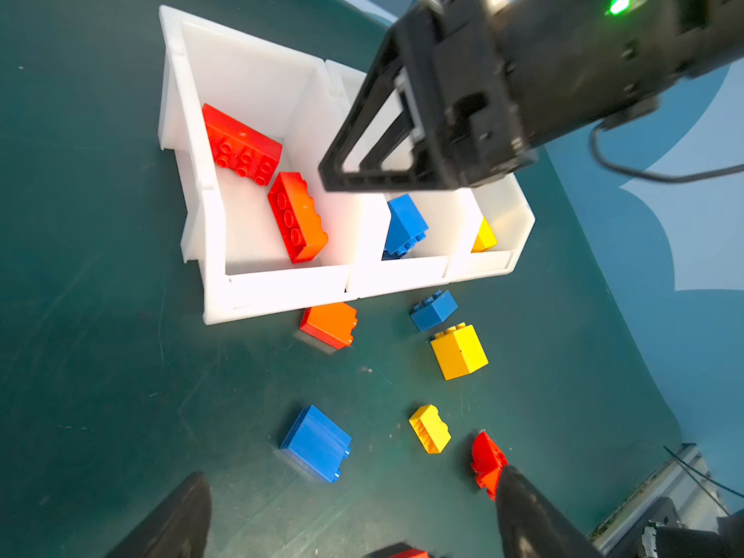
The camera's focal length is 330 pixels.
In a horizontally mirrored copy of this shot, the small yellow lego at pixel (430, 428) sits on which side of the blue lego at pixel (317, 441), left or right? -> left
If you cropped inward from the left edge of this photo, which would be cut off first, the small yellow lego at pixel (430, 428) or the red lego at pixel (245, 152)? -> the red lego
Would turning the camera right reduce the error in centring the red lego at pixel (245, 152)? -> no
